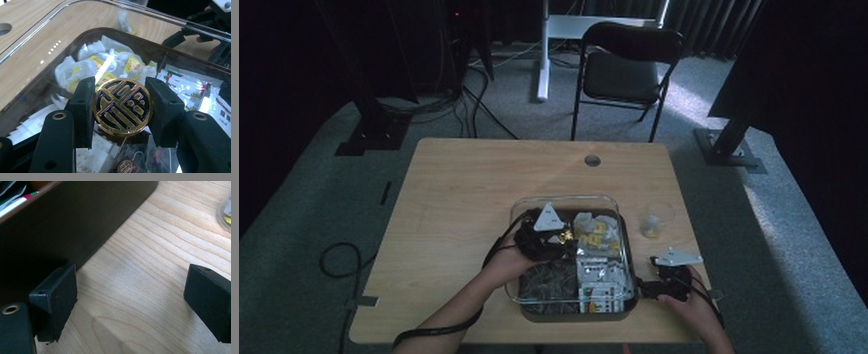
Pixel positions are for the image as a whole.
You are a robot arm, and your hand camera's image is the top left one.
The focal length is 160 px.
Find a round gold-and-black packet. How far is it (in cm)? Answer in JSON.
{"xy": [122, 106], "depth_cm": 9.2}
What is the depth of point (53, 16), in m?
0.380
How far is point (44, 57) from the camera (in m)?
0.302
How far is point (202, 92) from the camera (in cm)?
21.1
